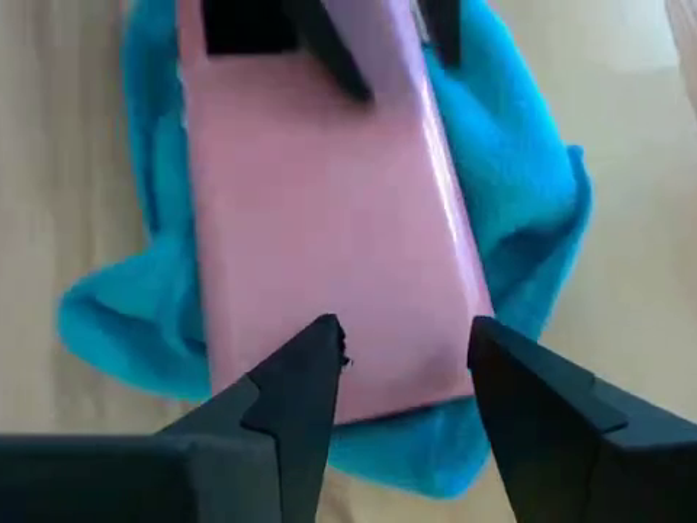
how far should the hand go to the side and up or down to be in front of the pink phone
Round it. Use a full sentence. Lining the jaws up with the pink phone requires a translation of 2 cm to the left and 2 cm up.
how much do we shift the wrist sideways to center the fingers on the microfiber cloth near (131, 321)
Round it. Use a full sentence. The lateral shift required before the jaws line up with the microfiber cloth is 8 cm to the left.
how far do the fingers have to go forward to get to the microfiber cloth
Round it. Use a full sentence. The approach-axis offset between the TCP and the microfiber cloth is 3 cm.
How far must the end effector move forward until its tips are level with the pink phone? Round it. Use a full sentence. Ignoring sideways offset, the pink phone is ahead of the fingertips along the tool axis by 2 cm.
